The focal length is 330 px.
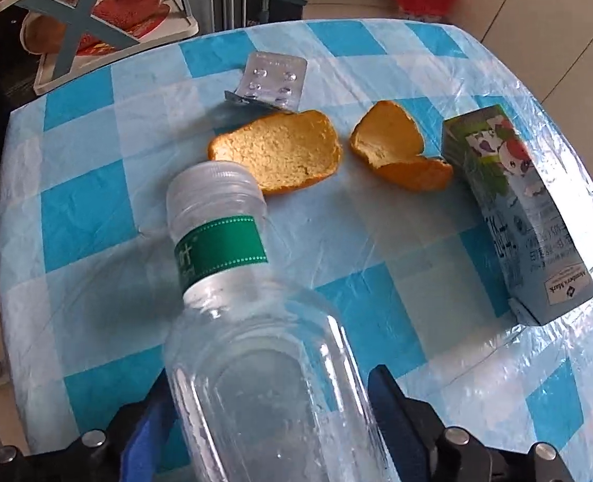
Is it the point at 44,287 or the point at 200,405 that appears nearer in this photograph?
the point at 200,405

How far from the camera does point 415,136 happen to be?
17.6 cm

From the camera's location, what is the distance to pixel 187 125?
0.174 m

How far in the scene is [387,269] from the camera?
0.155m

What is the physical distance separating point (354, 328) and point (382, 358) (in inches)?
0.75

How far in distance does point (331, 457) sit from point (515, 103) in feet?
1.118

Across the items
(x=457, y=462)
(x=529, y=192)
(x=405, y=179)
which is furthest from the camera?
(x=405, y=179)

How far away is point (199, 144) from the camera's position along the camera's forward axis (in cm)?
16.9

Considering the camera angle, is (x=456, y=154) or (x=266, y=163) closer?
(x=266, y=163)

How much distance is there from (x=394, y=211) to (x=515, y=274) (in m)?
0.080

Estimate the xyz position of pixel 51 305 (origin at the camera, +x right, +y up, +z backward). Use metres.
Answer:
(-0.116, -0.026, -0.121)

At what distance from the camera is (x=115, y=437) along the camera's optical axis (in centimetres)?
6.4

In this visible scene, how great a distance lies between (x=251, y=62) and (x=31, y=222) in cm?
16.8

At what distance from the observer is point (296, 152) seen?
6.13 inches

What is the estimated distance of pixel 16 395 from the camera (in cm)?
9.8

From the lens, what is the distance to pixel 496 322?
152 millimetres

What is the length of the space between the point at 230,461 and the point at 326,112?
190 millimetres

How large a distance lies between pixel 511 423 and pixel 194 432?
0.162 meters

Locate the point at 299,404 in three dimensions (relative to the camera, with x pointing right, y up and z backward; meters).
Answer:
(0.001, -0.042, -0.077)

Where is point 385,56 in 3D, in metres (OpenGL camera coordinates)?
(0.075, 0.158, -0.237)

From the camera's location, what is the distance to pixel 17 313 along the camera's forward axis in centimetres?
11.5

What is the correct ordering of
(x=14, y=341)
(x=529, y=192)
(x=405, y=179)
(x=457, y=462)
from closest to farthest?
1. (x=457, y=462)
2. (x=14, y=341)
3. (x=529, y=192)
4. (x=405, y=179)

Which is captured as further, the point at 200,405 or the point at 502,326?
the point at 502,326
